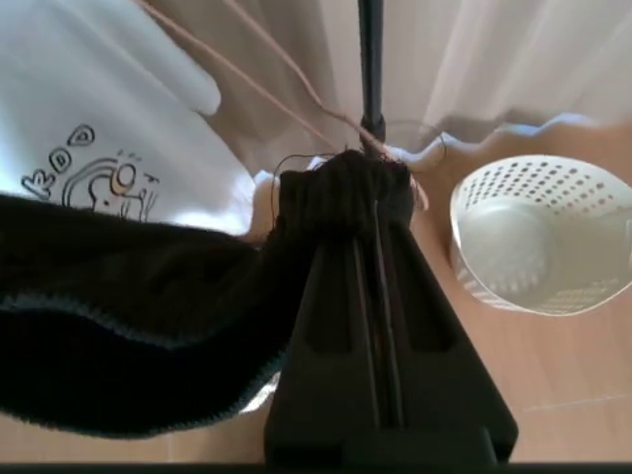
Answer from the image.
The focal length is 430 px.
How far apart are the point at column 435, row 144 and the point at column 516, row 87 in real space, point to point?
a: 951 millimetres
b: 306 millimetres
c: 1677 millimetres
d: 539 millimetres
b
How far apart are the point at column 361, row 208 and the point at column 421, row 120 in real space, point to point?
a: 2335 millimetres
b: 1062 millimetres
b
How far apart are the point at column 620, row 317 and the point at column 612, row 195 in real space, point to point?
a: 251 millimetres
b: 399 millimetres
b
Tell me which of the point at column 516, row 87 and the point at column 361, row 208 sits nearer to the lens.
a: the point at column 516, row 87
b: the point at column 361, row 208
b
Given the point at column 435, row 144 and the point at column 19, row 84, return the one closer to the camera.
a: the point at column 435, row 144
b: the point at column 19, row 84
b
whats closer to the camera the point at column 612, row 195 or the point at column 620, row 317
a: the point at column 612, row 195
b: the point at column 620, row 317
a
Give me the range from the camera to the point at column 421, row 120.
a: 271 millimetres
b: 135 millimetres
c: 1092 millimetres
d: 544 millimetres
c
